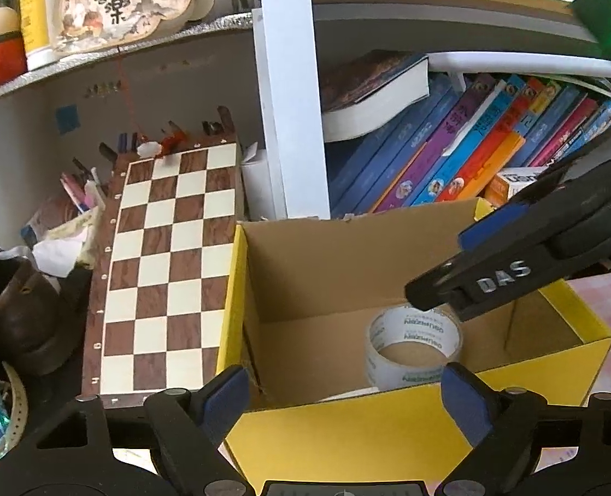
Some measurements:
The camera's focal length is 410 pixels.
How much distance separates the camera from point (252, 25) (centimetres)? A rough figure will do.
35 centimetres
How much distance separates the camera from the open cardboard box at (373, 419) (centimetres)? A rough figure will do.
20 centimetres
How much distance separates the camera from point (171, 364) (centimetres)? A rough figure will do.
31 centimetres
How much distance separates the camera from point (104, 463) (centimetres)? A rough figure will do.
6 centimetres
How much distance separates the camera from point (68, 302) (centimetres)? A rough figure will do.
37 centimetres
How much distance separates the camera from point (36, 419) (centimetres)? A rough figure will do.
28 centimetres
